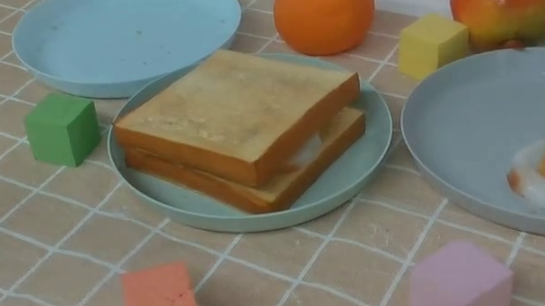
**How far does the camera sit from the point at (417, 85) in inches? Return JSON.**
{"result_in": 24.1}

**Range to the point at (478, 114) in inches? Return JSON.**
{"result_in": 22.5}

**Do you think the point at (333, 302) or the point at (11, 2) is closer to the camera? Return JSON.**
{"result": "point at (333, 302)"}

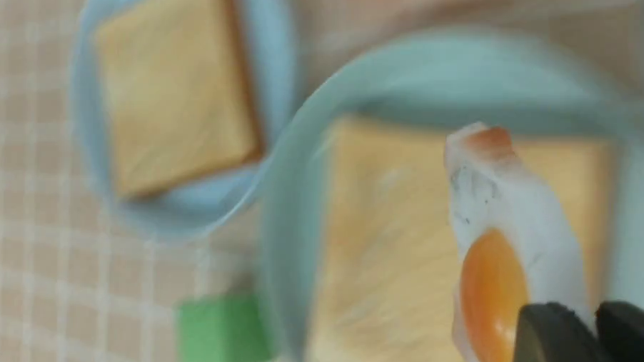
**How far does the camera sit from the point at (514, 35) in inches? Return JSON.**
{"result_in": 10.0}

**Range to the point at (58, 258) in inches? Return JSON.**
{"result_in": 18.1}

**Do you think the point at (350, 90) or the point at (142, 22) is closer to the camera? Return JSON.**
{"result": "point at (350, 90)"}

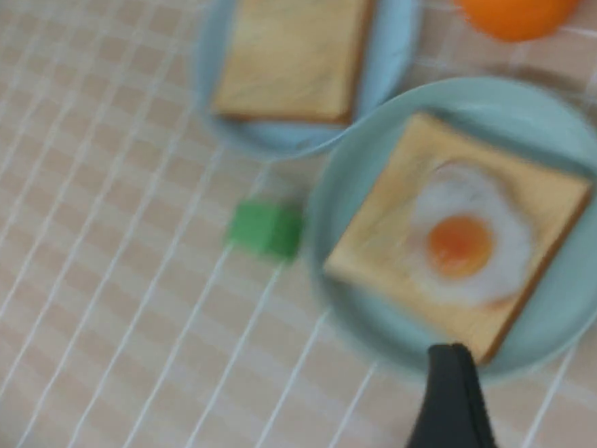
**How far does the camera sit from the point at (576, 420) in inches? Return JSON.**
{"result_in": 11.9}

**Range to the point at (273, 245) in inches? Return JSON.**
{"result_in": 15.6}

